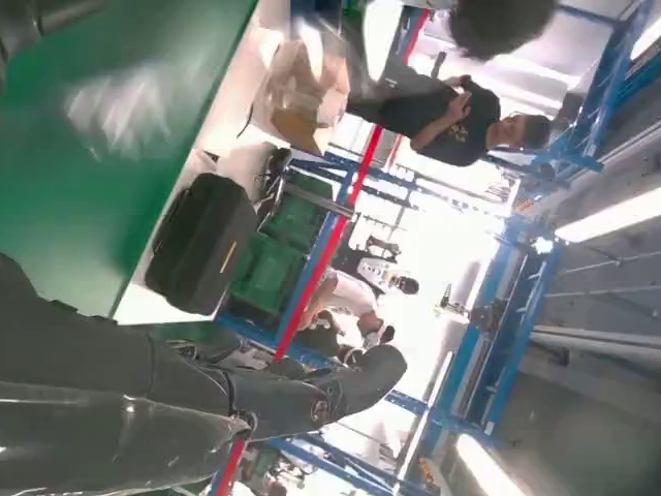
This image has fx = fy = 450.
Estimate the camera's range to the surface at (x=288, y=327). [feet]
9.0

How far is the surface at (x=339, y=79) away from the surface at (x=320, y=251), in feet?
6.1

What's farther from the viewpoint: the surface at (x=436, y=114) or the surface at (x=339, y=79)?
surface at (x=436, y=114)

Quick one: depth of the surface at (x=508, y=137), in feet?
8.1

What's the length of the vector from the surface at (x=422, y=131) to the surface at (x=530, y=135), in feet?
1.8

Along the viewing direction, how far away is the surface at (x=422, y=131), in feet?
8.6

